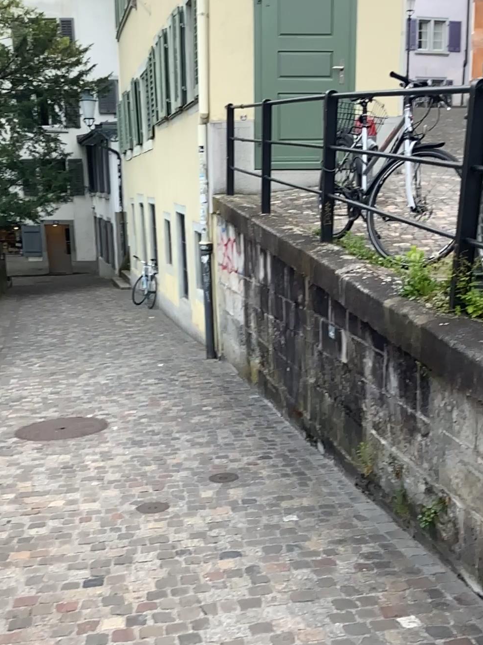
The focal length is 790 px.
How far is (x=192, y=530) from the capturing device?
400cm

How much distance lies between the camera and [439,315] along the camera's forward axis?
3.51 meters

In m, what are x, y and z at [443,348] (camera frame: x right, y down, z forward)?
(0.84, 0.11, 3.26)

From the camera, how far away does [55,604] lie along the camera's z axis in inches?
129

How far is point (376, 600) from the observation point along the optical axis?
3.16 metres

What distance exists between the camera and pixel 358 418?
4.60 meters

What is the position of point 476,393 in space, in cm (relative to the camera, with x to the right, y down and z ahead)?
(92, 28, 305)

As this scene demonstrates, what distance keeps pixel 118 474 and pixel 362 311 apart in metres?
1.94

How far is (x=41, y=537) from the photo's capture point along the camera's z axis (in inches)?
158

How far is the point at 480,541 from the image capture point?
3152mm

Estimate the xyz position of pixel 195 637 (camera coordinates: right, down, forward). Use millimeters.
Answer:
(-174, 1195, 2928)

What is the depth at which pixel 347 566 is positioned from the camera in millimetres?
3488

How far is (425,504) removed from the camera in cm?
370
